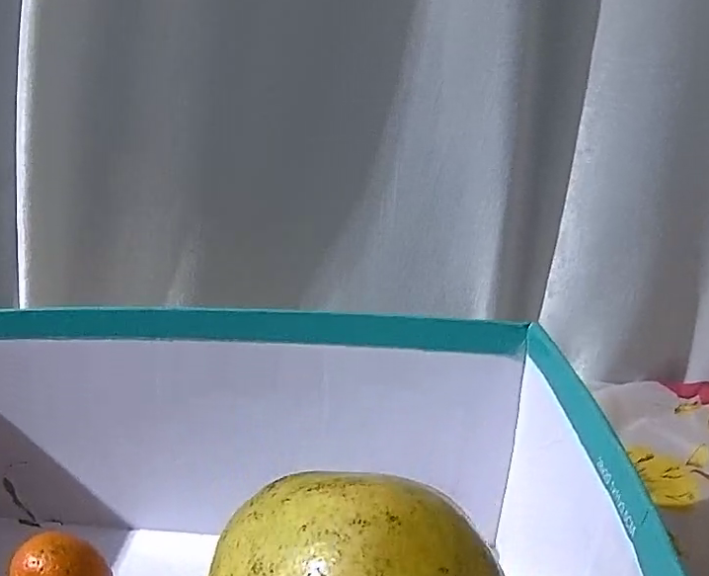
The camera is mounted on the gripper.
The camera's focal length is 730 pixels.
which of the spot at pixel 684,353 and the spot at pixel 17,332 does the camera see from farther away
Answer in JSON. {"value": "spot at pixel 684,353"}
which of the spot at pixel 663,222 and the spot at pixel 172,478 does the camera see from farther away
Answer in JSON. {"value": "spot at pixel 663,222"}
what is distance between the spot at pixel 663,222 and the spot at pixel 684,353
Answer in metres. Answer in JSON. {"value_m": 0.102}
How far would I have to move to get from the spot at pixel 686,430 to the spot at pixel 172,478 in a straight line, in metres? Answer in JSON. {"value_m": 0.307}
distance camera the spot at pixel 686,430
Answer in metres. Answer in JSON. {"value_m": 0.418}
Measure how far the spot at pixel 17,332 and the spot at pixel 256,152 are from each other. Answer in metres. Answer in JSON. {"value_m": 0.197}
What depth would a depth sensor at the camera report for the spot at pixel 347,206, in metres? Answer in JSON. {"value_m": 0.457}
So is the spot at pixel 256,152 further from the camera than 0.6 m, would you say? Answer in JSON. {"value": false}
